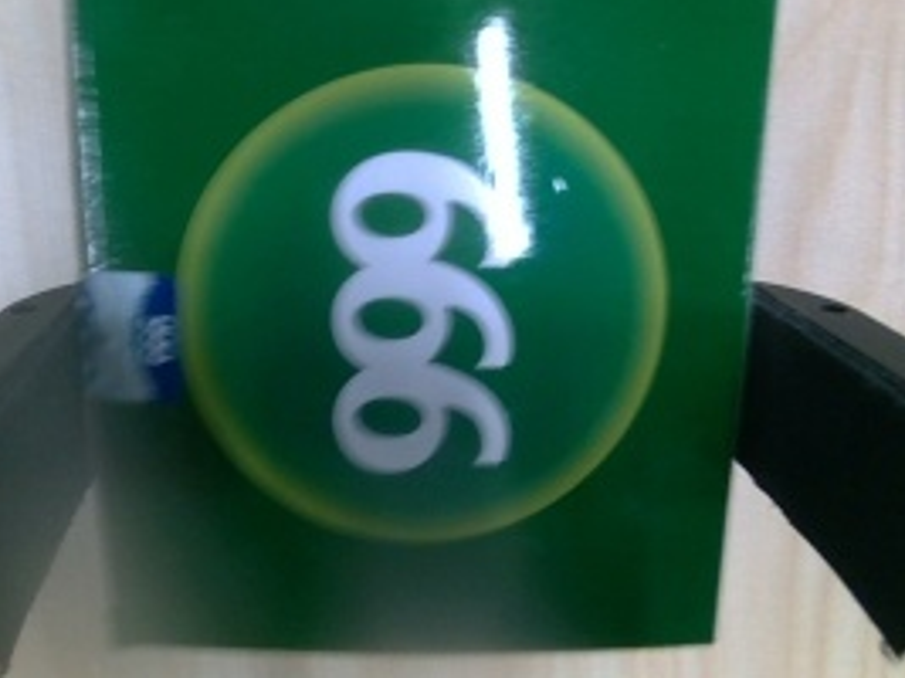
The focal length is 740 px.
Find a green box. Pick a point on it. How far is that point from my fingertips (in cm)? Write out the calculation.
Where the fingertips would meet: at (409, 313), depth ≈ 11.2 cm
Green box: at (418, 106), depth ≈ 7.8 cm
Ahead = object depth - fingertip depth = 7.8 - 11.2 = -3.4 cm
Right of the fingertips ≈ -0.2 cm
Down from the fingertips ≈ -2.4 cm
Distance = √(ahead² + right² + down²) = √((-3.4)² + (-0.2)² + (-2.4)²) = 4.2 cm
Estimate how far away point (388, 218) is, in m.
0.080
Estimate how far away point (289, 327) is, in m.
0.083
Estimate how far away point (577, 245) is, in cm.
8.1
